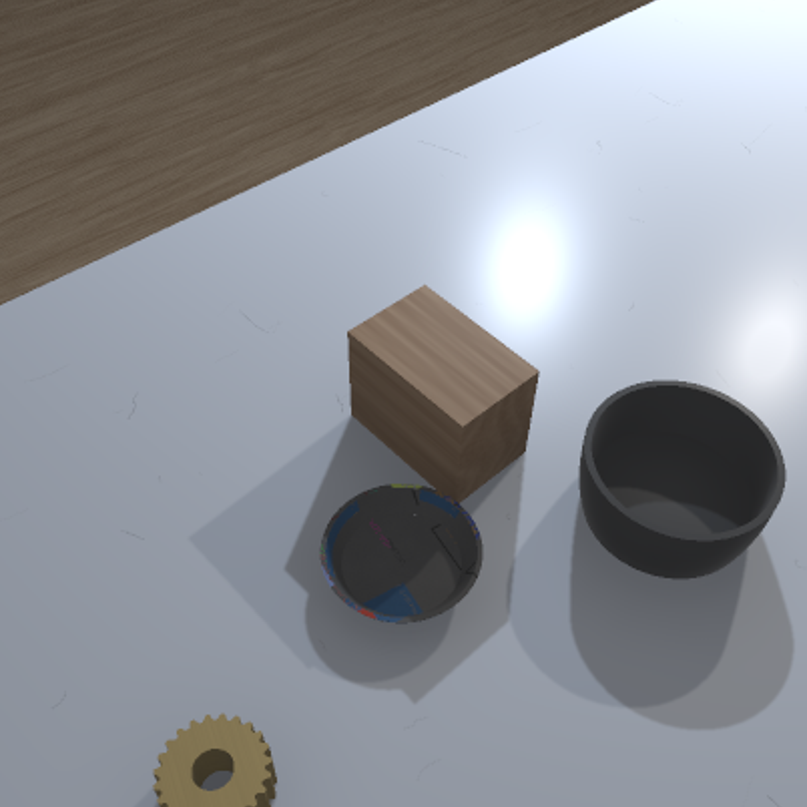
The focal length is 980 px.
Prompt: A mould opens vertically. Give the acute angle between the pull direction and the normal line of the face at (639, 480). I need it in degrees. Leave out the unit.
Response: 0

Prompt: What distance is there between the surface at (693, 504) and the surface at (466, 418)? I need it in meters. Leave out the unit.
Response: 0.112

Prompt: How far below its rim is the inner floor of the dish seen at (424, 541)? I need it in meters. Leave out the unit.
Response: 0.010

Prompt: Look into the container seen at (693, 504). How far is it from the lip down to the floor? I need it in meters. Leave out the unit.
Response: 0.029

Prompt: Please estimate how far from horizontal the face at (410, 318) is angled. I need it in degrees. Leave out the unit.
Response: 0

